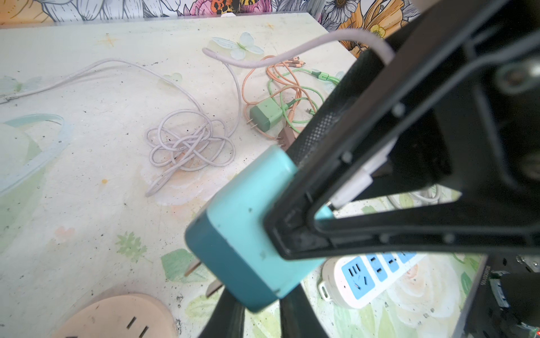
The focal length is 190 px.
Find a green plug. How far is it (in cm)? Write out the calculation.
Position in the image: (266, 114)
Opposite edges: (253, 123), (278, 105)
Size in the image = sqrt((278 - 253)^2 + (123 - 105)^2) = 31 px
Physical size ≈ 5.1 cm
Distance from the camera = focal length * physical size / size in the image = 190 * 5.1 / 31 = 31.3 cm
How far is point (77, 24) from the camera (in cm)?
35.4
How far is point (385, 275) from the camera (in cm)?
23.6
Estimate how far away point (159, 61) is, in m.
0.352
